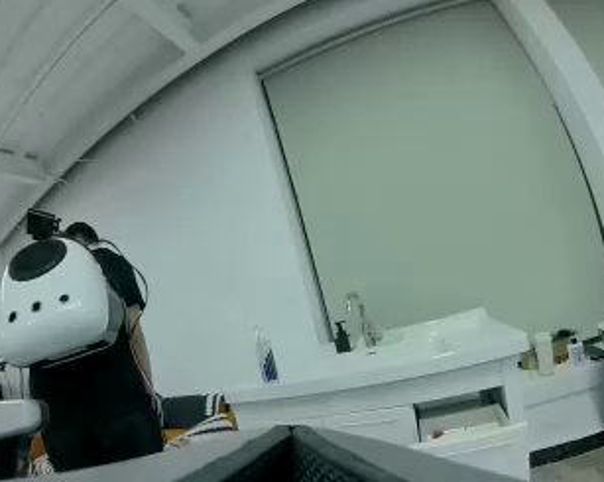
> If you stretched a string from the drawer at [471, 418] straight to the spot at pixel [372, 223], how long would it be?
about 1.06 meters
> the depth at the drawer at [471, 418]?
about 0.75 meters
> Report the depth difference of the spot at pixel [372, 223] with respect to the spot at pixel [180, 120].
about -0.34 meters
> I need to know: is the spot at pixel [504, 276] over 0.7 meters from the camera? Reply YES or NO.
YES
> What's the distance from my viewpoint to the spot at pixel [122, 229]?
about 2.00 meters
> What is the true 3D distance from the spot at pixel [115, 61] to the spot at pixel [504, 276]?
about 2.73 meters
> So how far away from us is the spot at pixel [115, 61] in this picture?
about 1.72 meters
